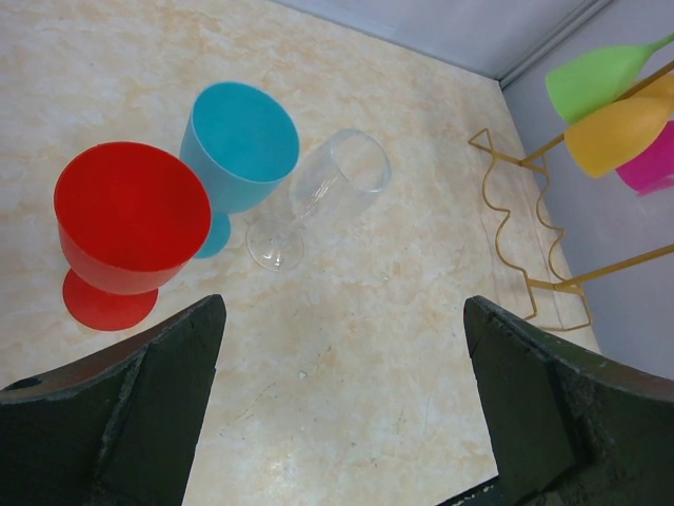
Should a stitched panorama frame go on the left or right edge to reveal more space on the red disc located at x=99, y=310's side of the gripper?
left
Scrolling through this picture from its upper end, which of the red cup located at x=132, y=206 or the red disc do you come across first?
the red cup
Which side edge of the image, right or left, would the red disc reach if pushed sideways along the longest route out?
right
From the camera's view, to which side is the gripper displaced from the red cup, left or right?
right
